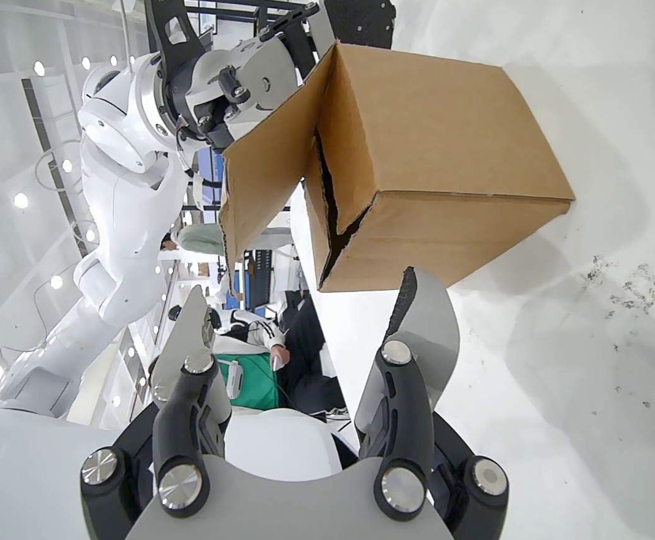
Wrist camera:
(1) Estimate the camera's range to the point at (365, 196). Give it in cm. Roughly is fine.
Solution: 11 cm.
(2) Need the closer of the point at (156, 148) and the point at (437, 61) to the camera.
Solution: The point at (437, 61).
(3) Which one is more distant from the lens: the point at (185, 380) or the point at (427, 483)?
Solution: The point at (185, 380).
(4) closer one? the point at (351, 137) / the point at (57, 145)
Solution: The point at (351, 137).
